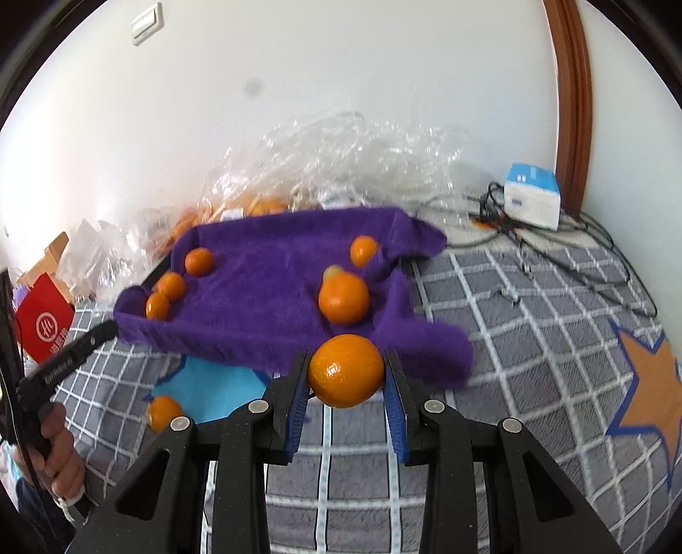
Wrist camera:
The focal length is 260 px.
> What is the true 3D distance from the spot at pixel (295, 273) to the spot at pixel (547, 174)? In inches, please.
~16.8 in
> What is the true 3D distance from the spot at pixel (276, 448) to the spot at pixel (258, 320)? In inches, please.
~7.5 in
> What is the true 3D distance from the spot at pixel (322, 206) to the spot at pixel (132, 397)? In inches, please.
~13.2 in
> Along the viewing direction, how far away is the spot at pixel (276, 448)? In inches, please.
~2.5 in
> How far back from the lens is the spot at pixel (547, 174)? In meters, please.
~0.307 m
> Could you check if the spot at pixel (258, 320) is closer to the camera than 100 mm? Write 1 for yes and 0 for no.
0
